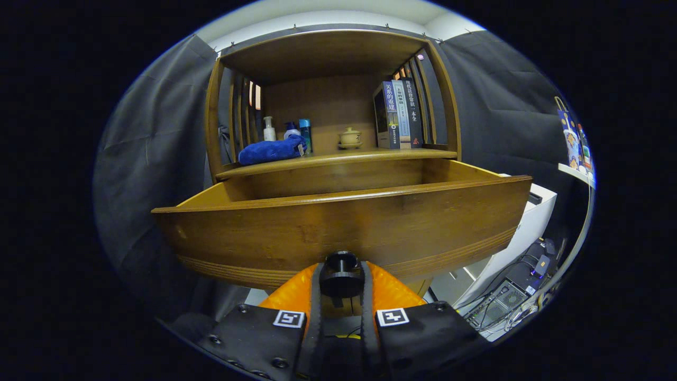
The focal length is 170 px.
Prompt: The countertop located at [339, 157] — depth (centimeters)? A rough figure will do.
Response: 36 centimeters

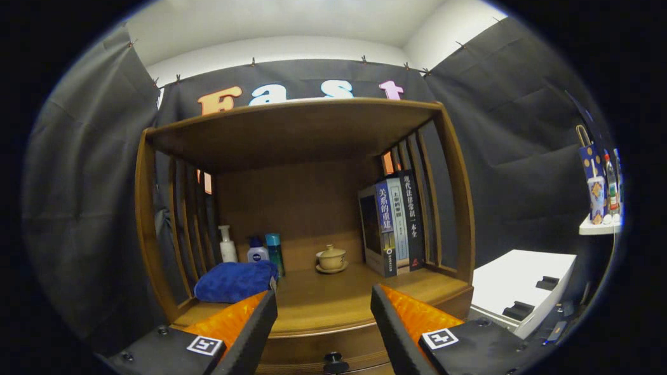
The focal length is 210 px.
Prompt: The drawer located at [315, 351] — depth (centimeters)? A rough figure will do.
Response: 25 centimeters

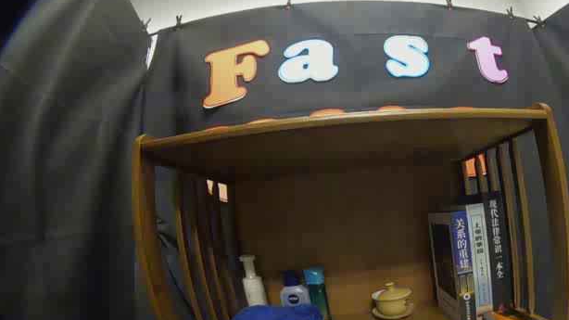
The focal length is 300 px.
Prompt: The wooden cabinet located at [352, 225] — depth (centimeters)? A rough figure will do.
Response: 70 centimeters

